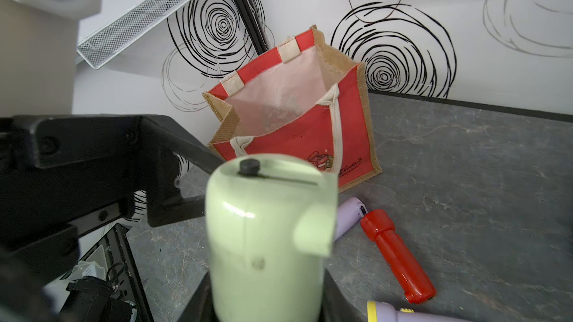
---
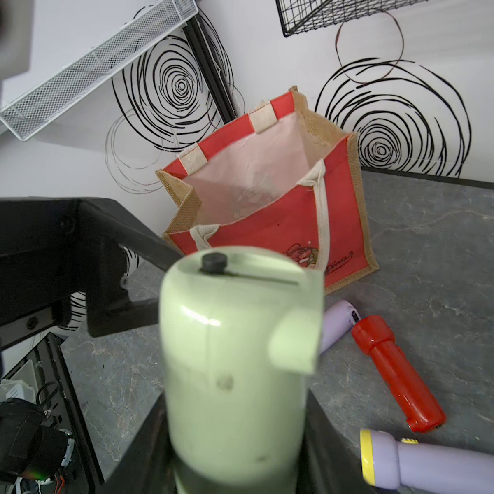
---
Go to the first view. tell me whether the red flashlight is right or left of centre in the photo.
right

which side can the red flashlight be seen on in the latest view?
right

